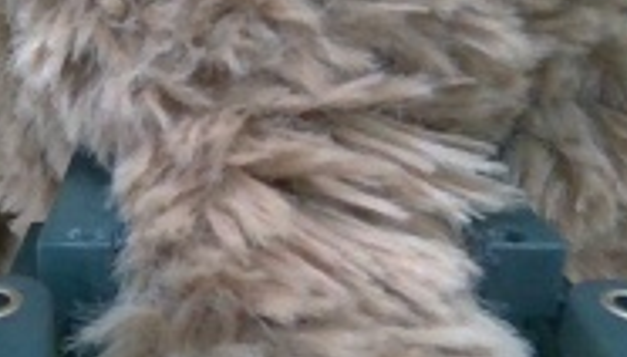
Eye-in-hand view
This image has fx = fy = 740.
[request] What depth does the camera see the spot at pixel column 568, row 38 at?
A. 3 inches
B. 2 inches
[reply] A.
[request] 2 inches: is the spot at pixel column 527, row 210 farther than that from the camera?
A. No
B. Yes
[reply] B.
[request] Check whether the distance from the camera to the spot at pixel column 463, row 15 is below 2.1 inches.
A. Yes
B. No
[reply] B.
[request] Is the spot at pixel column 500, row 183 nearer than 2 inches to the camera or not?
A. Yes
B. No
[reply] B.
